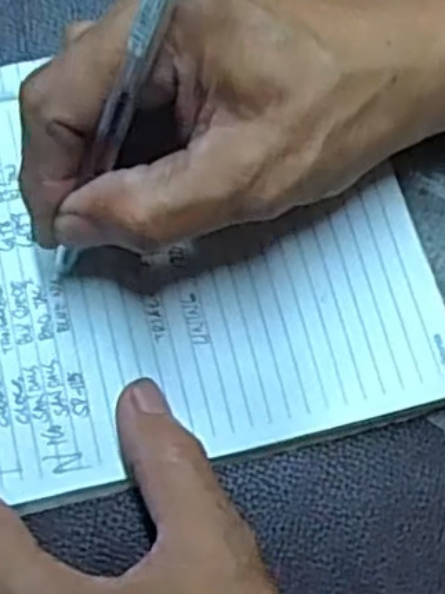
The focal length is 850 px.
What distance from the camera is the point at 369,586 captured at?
25.6 centimetres

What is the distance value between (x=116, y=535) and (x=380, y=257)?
0.12m

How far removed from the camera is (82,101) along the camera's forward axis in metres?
0.23

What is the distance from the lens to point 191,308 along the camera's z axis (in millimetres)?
278

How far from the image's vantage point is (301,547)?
0.850 feet

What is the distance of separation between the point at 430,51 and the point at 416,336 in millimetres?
85

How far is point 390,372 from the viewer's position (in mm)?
267

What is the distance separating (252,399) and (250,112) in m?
0.09

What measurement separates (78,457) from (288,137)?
0.12m

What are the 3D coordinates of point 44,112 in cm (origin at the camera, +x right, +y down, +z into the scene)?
(-4.7, -4.9, 23.1)

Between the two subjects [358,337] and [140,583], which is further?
[358,337]

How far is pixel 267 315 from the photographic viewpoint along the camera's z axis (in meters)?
0.28

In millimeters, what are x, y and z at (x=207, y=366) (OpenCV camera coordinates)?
(-5, 23, 270)

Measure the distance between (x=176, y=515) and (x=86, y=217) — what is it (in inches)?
3.47

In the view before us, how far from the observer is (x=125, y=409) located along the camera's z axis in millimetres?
255

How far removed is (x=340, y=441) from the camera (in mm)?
272

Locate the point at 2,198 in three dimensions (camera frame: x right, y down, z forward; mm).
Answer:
(-75, -33, 291)

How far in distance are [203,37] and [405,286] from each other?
0.342ft

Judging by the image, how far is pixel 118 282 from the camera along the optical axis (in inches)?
11.07

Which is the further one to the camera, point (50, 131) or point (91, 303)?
point (91, 303)
